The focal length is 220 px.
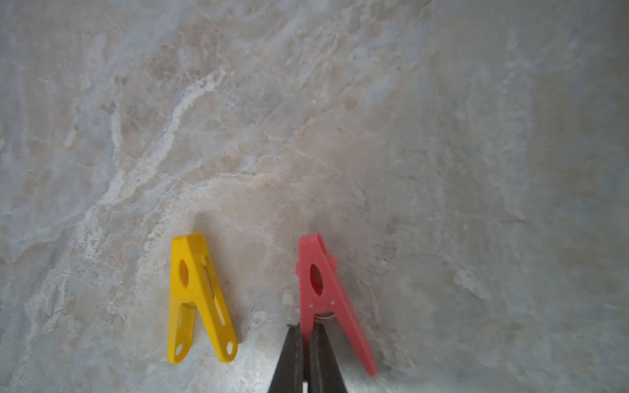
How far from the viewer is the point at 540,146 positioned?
0.081m

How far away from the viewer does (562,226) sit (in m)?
0.080

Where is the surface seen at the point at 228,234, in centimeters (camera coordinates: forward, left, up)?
(10.6, 3.7, -1.2)

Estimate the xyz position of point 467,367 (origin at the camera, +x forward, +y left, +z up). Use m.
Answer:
(0.087, -0.064, -0.058)

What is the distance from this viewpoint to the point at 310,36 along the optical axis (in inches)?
3.77

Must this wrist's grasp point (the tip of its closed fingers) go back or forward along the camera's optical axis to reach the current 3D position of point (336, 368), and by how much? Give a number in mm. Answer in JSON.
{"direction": "back", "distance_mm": 26}

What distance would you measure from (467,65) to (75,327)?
0.756 feet

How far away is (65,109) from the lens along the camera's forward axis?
0.124 meters

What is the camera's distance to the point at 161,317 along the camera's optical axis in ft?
0.378

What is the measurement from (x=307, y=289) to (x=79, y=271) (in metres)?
0.135

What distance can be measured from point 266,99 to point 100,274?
0.416 ft

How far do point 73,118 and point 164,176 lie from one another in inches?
2.63

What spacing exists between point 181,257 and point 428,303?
0.106 metres

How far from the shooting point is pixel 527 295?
8.3 centimetres

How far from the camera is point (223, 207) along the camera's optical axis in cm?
10.6

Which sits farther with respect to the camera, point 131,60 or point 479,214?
point 131,60

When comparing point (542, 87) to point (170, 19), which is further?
point (170, 19)

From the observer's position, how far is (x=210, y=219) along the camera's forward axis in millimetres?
108

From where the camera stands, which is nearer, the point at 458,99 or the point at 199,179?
the point at 458,99

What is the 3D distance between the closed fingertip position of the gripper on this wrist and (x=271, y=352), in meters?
0.021

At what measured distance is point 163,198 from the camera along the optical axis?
0.113 m

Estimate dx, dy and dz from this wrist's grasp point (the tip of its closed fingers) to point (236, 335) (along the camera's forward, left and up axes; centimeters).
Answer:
(1.1, 3.4, -0.6)

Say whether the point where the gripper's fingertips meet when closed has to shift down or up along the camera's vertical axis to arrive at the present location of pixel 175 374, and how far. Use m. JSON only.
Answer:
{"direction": "down", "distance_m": 0.030}

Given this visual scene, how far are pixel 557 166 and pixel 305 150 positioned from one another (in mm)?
94

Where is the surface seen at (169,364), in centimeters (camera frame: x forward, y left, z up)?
(11.5, 7.0, -7.6)
